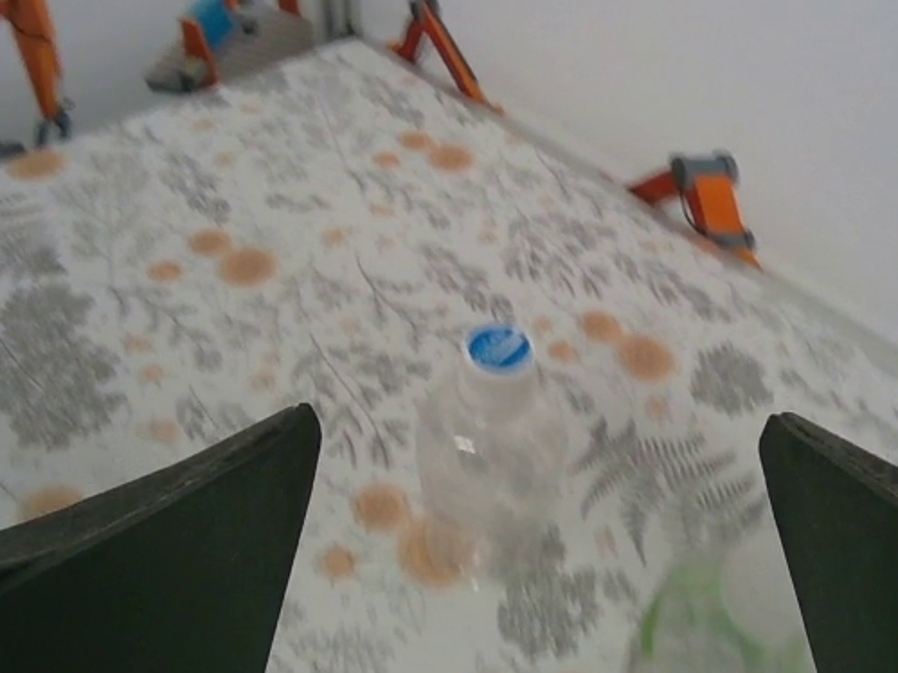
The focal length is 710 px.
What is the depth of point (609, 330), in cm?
50.7
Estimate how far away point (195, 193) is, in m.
0.56
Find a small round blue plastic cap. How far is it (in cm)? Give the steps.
Pixel: (497, 346)
Edge pixels: (466, 349), (531, 349)
Size in the image = 531 - 466 = 65 px
Physical size: about 2.5 cm
Distance from the camera = focal length * physical size / size in the image = 710 * 2.5 / 65 = 27.3 cm
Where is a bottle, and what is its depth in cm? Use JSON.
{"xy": [504, 402], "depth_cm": 28.2}
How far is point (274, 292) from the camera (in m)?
0.50
